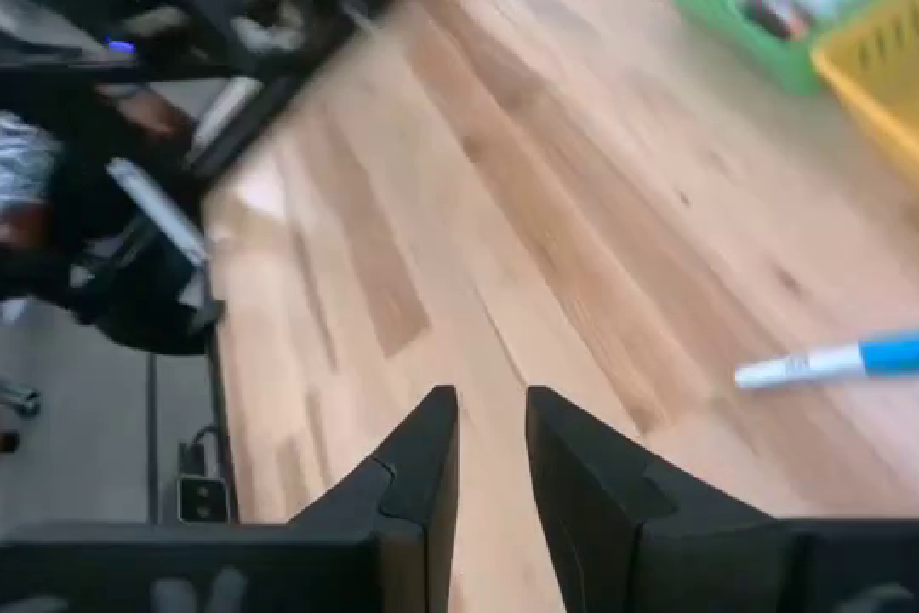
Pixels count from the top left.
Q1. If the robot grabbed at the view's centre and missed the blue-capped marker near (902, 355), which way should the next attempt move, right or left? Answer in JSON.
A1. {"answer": "right"}

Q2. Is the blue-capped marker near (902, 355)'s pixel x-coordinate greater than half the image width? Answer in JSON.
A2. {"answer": "yes"}

